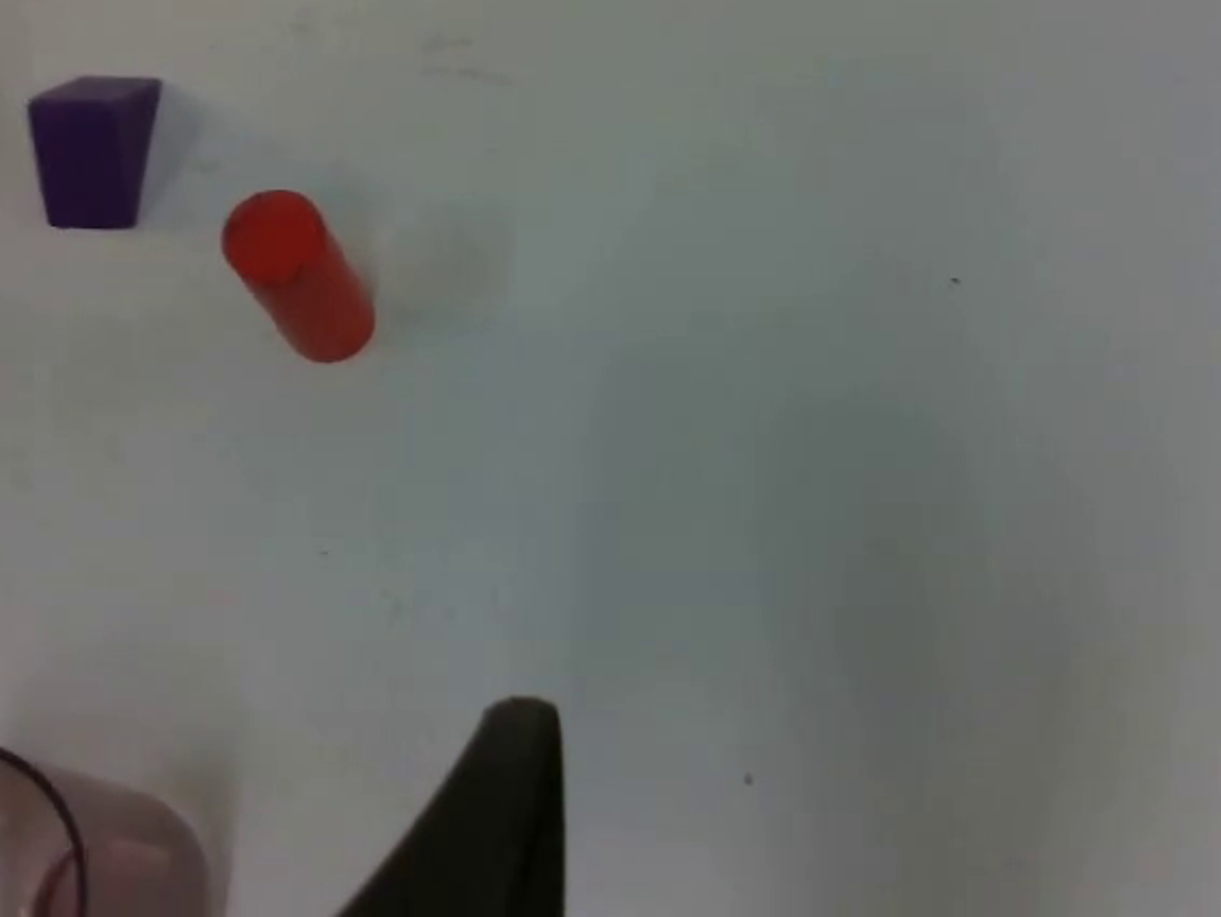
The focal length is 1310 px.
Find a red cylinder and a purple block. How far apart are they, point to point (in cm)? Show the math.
Red cylinder: at (283, 249), depth: about 36.6 cm
Purple block: at (91, 124), depth: about 42.2 cm
Difference in the image plane: about 8.8 cm
Depth difference = 42.2 - 36.6 = 5.6 cm
Distance = sqrt(difference in the image plane^2 + depth difference^2) = sqrt(8.8^2 + 5.6^2) = 10.4 cm
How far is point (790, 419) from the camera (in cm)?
40.6
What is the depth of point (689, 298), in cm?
42.2
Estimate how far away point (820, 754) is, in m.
0.369
